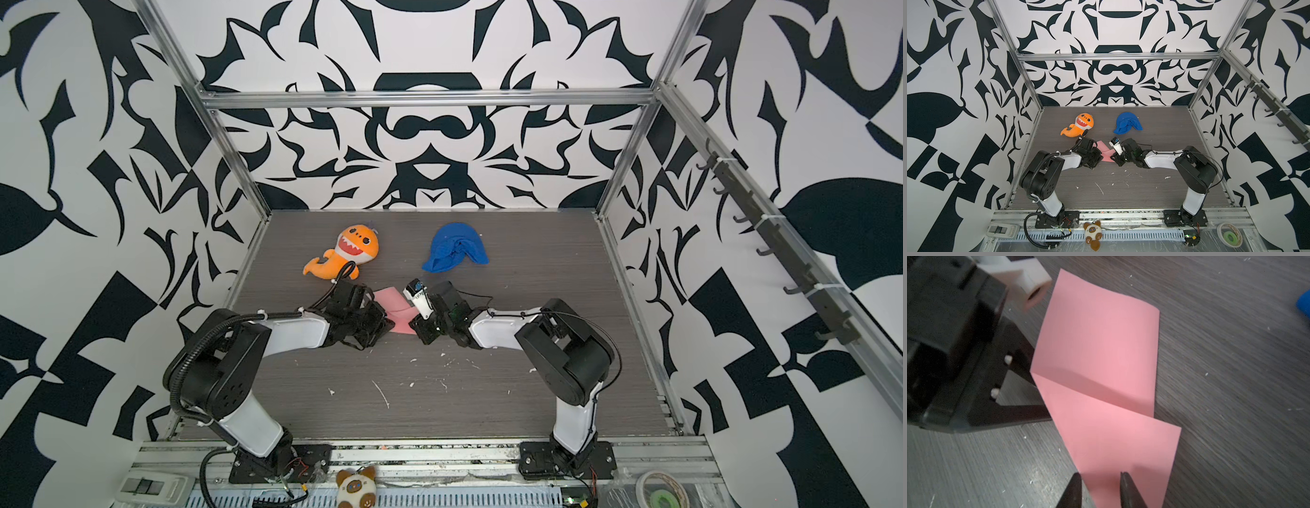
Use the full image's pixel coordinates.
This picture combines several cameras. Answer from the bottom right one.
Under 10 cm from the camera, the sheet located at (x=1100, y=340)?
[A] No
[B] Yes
A
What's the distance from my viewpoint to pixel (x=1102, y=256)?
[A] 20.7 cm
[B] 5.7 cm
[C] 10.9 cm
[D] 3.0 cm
A
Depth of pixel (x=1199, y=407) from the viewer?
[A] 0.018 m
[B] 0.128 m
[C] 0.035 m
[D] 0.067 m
B
